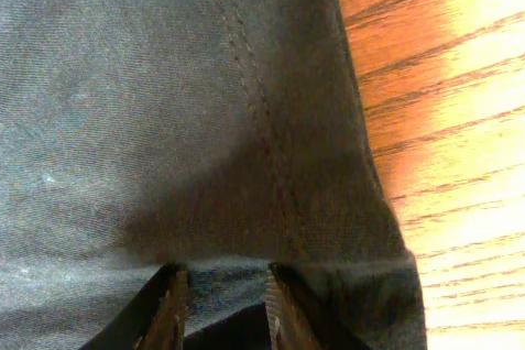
### Looking down the gripper's axis, how far ahead of the tips is the fabric at pixel column 122, row 129? Tell me briefly.
Approx. 0.9 centimeters.

### vertical offset, wrist-cam image, gripper line to the fabric at pixel column 122, row 129
Tell me briefly.
A correction of 4.0 centimeters up.

### Left or right of the gripper: the fabric at pixel column 122, row 129? Tell me briefly.
For the fabric at pixel column 122, row 129, it's left.

